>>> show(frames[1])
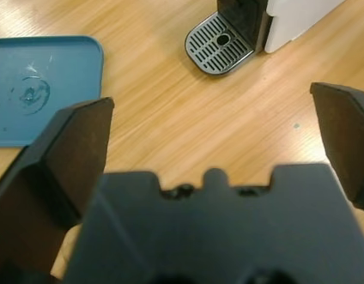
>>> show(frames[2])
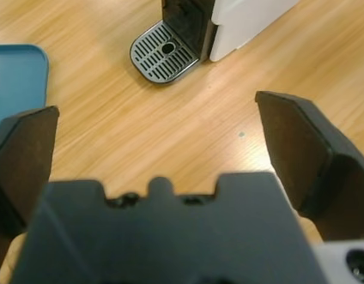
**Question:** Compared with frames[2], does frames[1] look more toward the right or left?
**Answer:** left

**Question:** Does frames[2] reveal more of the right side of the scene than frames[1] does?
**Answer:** yes

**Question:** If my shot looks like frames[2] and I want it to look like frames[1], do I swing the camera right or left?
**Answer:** left

